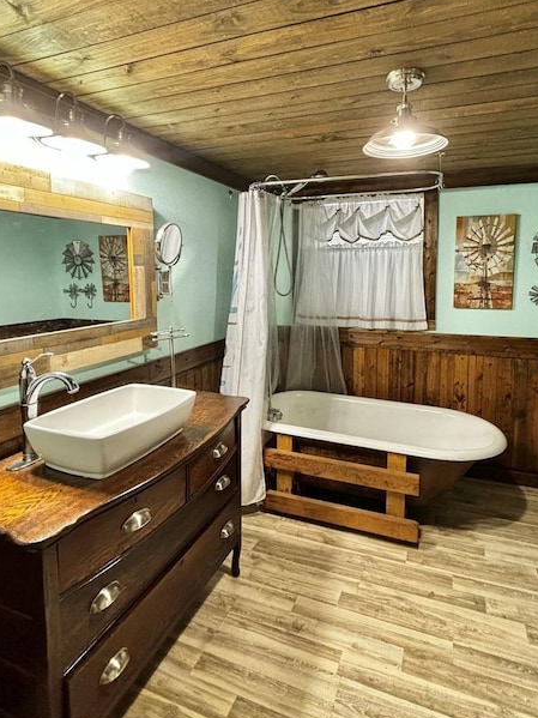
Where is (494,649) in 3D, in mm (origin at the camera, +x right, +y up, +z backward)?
(934, -1170, -1783)

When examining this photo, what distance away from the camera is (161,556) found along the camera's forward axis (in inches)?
59.6

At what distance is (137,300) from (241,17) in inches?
53.2

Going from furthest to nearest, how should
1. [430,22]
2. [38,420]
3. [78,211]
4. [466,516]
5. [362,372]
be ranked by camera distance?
[362,372], [466,516], [78,211], [38,420], [430,22]

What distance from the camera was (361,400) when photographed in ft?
10.4

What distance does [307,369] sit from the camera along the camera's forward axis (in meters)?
3.23

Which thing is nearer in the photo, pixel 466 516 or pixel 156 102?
pixel 156 102

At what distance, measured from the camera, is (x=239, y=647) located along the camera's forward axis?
5.94 ft

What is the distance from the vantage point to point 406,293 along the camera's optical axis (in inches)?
121

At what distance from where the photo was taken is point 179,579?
1.64 meters

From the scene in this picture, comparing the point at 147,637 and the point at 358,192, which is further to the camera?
the point at 358,192

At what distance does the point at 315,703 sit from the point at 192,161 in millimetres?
2619

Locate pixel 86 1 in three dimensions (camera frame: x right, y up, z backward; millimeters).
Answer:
(-493, 967, -951)

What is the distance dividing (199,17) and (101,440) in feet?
4.11

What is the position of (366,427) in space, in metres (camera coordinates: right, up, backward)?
(0.76, -0.50, -3.14)

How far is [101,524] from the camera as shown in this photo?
1230mm

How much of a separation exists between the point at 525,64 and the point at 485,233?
173 cm

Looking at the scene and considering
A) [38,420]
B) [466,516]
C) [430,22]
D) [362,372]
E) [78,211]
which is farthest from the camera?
[362,372]

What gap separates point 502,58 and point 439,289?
197 cm

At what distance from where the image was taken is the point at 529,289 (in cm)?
277

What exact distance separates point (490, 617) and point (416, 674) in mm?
487

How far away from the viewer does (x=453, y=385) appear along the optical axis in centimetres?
306
